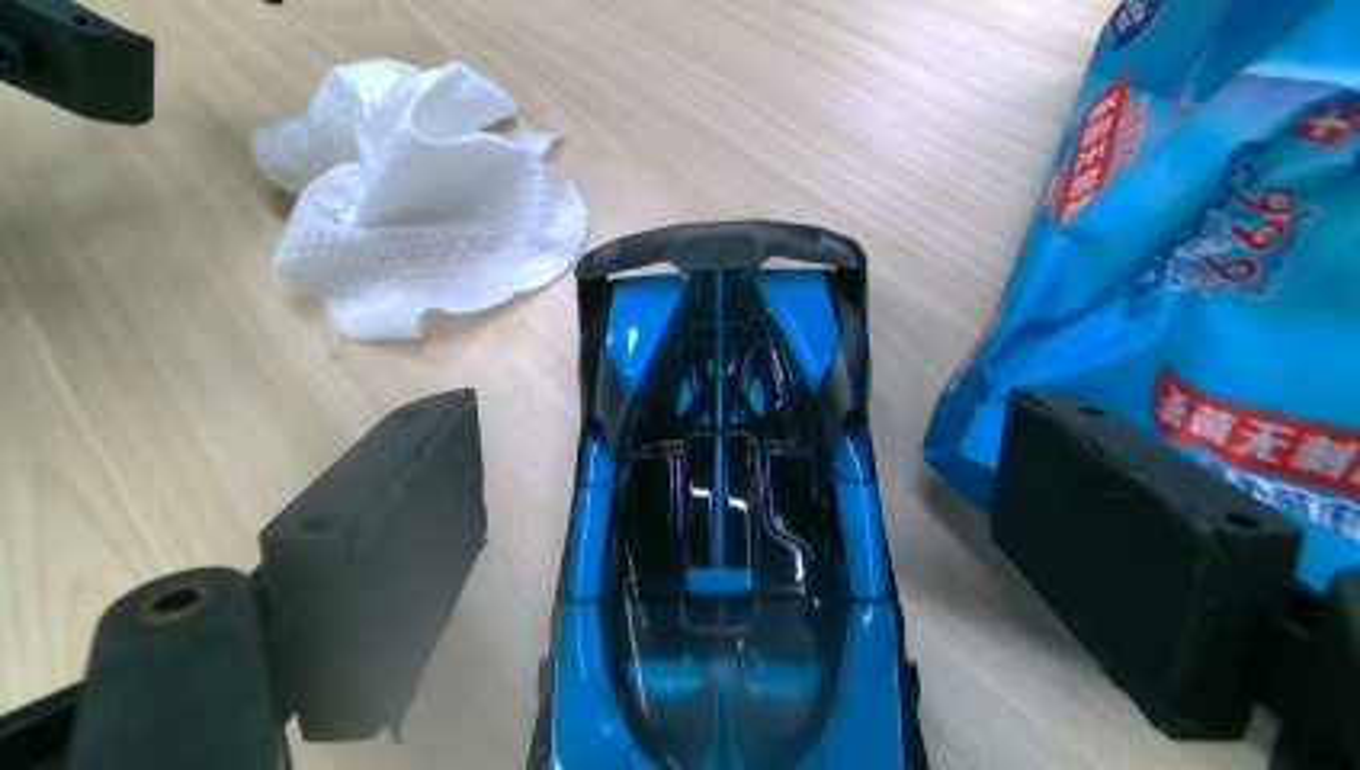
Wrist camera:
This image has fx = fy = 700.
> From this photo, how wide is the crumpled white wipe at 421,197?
Probably around 9.7 cm.
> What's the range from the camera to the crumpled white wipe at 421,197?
The crumpled white wipe at 421,197 sits about 20.4 cm away.
